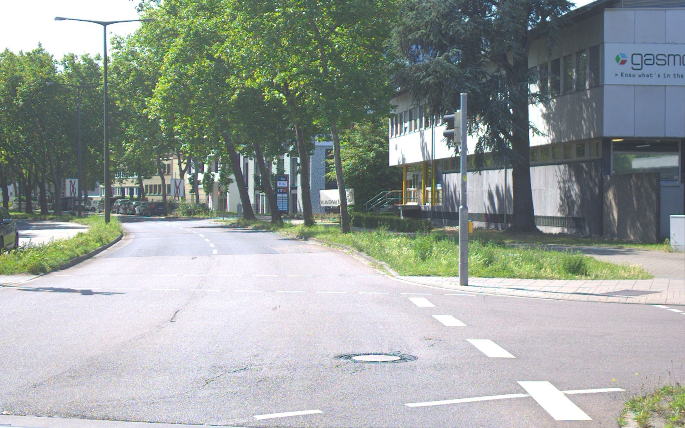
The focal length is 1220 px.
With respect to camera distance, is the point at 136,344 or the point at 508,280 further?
the point at 508,280

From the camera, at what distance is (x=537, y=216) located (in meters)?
47.3

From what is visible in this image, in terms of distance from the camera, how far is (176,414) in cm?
867

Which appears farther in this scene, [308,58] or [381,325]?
[308,58]

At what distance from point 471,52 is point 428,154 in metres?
24.9

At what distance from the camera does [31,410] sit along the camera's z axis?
346 inches

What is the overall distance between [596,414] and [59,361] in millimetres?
4979

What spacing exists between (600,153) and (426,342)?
3682 centimetres

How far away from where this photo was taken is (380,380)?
10.1 meters

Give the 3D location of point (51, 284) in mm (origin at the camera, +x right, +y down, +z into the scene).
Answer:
(-4973, 1275, 21088)

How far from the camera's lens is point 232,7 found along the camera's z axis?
5154 centimetres

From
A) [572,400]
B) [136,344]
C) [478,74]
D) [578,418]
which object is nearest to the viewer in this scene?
[578,418]

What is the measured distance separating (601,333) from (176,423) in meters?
6.73

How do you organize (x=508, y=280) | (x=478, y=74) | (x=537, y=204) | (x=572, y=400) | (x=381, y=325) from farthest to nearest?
(x=537, y=204)
(x=478, y=74)
(x=508, y=280)
(x=381, y=325)
(x=572, y=400)

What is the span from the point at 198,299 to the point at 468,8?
2794 cm

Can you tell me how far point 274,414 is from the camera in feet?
28.5

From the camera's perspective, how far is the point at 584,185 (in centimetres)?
4955

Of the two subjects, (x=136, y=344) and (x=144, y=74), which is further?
(x=144, y=74)

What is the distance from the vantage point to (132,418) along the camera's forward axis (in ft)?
28.0

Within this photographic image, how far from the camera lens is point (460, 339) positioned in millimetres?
12907

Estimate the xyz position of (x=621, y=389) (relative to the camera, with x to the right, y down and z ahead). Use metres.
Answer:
(2.18, 1.39, 9.49)

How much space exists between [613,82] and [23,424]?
3898cm

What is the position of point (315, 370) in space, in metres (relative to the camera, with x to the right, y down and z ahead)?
(-0.21, 1.39, 10.62)
